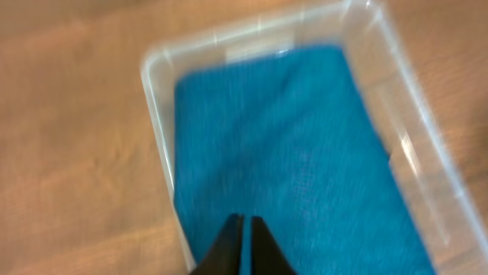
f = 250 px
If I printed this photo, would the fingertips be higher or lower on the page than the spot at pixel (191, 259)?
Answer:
higher
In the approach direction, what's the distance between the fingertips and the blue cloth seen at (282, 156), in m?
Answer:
0.151 m
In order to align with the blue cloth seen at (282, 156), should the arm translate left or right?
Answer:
right
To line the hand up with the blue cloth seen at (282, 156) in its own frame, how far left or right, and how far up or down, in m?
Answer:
0.039 m right and 0.058 m down
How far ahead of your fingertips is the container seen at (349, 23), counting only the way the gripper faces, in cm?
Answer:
39.7 cm
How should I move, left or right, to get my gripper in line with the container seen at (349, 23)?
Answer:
right
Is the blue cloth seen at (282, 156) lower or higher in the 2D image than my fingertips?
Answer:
higher
